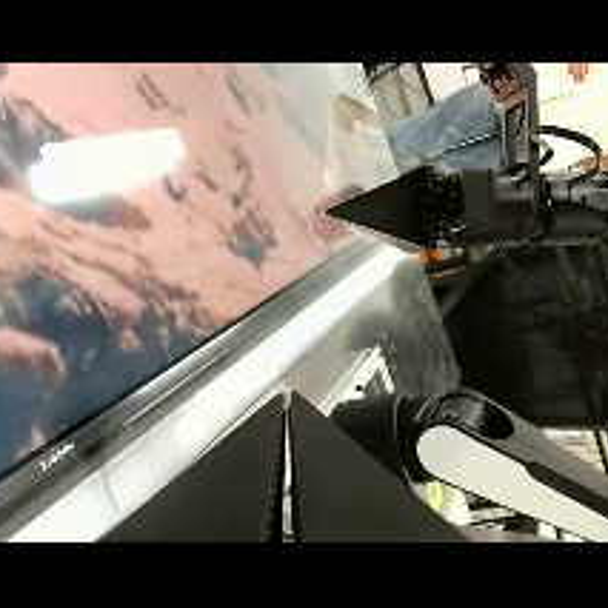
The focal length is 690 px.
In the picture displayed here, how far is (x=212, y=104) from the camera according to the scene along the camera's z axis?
2.128 feet

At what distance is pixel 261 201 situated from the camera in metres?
0.704

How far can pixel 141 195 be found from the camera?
529mm

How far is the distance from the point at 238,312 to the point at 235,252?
60 millimetres

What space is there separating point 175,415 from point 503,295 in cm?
121.9

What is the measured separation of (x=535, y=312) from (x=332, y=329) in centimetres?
89.7

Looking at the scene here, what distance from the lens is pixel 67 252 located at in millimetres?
446

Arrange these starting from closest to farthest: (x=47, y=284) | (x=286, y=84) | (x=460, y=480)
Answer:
(x=47, y=284)
(x=460, y=480)
(x=286, y=84)

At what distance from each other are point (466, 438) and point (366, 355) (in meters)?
0.258

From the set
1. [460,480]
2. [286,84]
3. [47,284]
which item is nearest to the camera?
[47,284]

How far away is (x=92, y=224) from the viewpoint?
47.3cm

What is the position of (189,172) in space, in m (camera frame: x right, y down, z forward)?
(-0.099, -0.114, 0.596)

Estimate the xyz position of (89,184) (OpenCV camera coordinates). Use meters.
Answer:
(-0.150, -0.084, 0.477)

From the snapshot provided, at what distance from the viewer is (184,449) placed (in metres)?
0.499

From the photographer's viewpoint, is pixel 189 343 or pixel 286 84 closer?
pixel 189 343

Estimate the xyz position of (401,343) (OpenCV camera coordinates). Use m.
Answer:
(0.135, 0.056, 0.958)

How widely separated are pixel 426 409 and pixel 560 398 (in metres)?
0.986

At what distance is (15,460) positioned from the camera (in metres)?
0.377

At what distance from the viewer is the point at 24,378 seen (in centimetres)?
39.5

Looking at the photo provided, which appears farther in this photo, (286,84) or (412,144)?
(412,144)

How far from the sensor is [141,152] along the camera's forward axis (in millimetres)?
537

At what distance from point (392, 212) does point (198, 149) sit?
184mm
